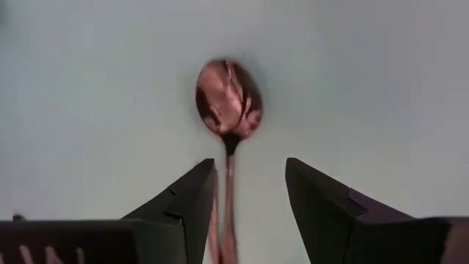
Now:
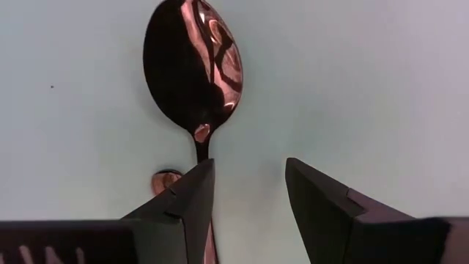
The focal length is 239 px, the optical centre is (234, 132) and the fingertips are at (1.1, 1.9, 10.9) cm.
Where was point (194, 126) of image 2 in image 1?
[226, 136]
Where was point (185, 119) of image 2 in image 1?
[220, 132]
